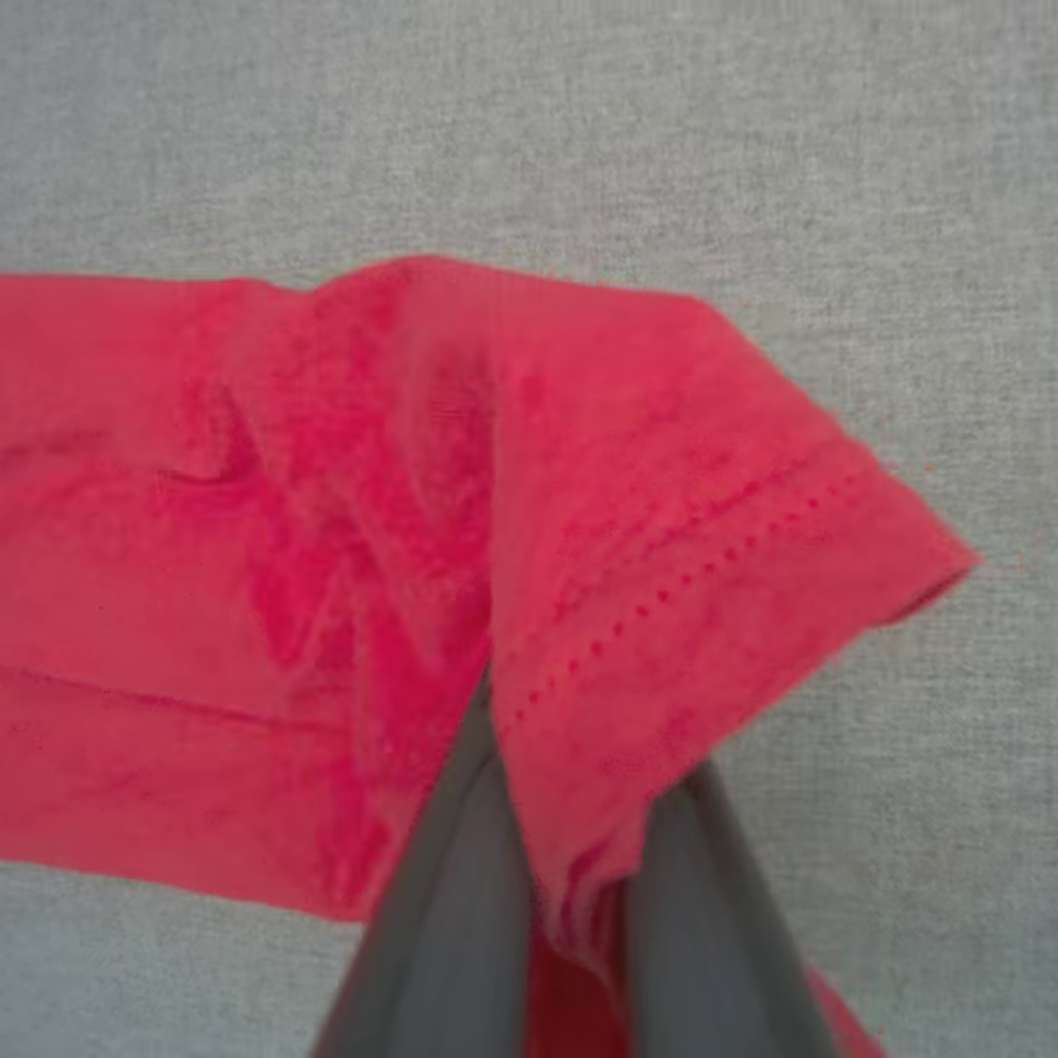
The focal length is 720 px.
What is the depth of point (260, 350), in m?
0.15
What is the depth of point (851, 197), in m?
0.14
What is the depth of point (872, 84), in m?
0.14
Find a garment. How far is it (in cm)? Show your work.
Location: (197, 487)
Edges: (199, 891), (316, 288)
Size in the image = sqrt((316 - 199)**2 + (891 - 288)**2) = 614 px
Physical size ~ 14.2 cm
Distance = focal length * physical size / size in the image = 720 * 14.2 / 614 = 16.7 cm
